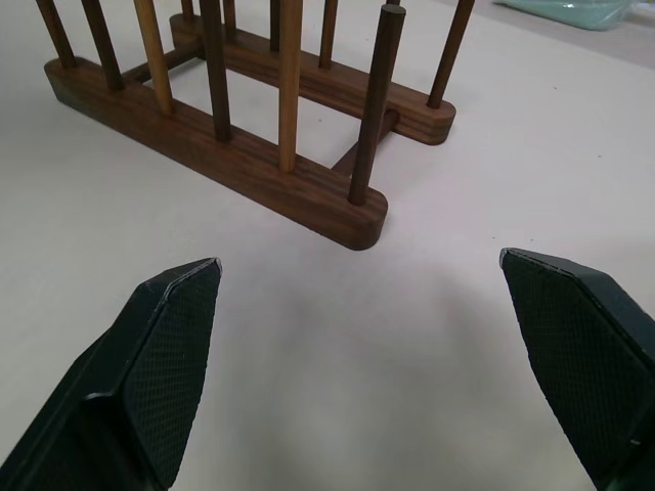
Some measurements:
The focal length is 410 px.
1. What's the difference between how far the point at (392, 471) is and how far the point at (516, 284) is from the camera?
0.025 meters
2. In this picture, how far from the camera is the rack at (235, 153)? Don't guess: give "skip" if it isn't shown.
0.192 meters
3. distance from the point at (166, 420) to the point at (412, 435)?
0.087 meters
